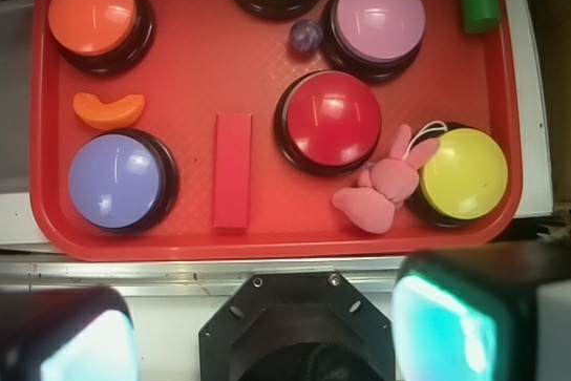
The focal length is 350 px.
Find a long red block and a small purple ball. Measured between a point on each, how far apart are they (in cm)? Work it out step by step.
Long red block: pixel (233, 171), depth ≈ 27.7 cm
Small purple ball: pixel (304, 35), depth ≈ 26.6 cm
Difference in the image plane ≈ 12.0 cm
Depth difference = 27.7 - 26.6 = 1.1 cm
Distance = √(difference in the image plane² + depth difference²) = √(12.0² + 1.1²) = 12.1 cm
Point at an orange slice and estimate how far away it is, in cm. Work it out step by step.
Pixel: (109, 108)
Opposite edges: (73, 111), (141, 113)
Span in the image = √((141 - 73)² + (113 - 111)²) = 68 px
Real span ≈ 5.5 cm
Distance = focal length × real span / span in the image = 350 × 5.5 / 68 = 28.3 cm
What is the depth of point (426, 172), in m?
0.261
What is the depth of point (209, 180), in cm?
28.9
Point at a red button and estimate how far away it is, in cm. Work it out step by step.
Pixel: (329, 118)
Opposite edges: (328, 70), (328, 176)
Span in the image = 176 - 70 = 106 px
Real span ≈ 8.2 cm
Distance = focal length × real span / span in the image = 350 × 8.2 / 106 = 27.1 cm
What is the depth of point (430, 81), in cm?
29.7
